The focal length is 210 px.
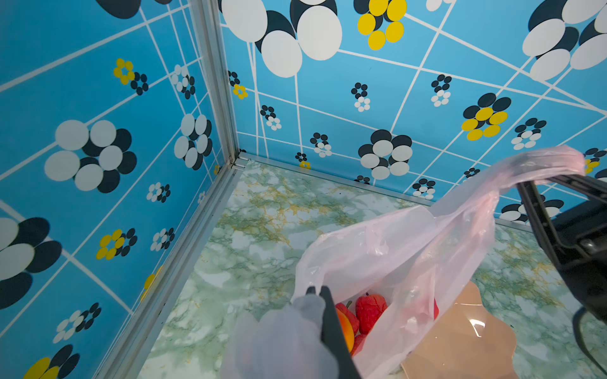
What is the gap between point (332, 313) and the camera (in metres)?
0.075

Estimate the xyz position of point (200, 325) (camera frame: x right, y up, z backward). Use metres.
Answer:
(-0.221, -0.265, -0.402)

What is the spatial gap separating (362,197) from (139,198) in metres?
0.529

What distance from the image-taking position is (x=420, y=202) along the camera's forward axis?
0.675 m

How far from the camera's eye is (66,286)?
0.292m

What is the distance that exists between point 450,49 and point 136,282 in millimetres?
749

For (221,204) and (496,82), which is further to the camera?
(221,204)

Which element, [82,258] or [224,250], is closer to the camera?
[82,258]

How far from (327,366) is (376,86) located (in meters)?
0.506

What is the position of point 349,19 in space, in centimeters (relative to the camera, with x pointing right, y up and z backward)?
(6.1, 27.8, -40.4)

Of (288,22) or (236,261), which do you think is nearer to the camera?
(288,22)

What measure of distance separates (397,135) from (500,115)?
222mm

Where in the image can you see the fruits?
(367, 313)

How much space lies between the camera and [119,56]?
0.291 m

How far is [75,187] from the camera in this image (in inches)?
10.80

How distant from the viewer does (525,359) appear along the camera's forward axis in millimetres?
453

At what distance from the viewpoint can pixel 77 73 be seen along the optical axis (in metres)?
0.249

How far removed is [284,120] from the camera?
58.8 centimetres
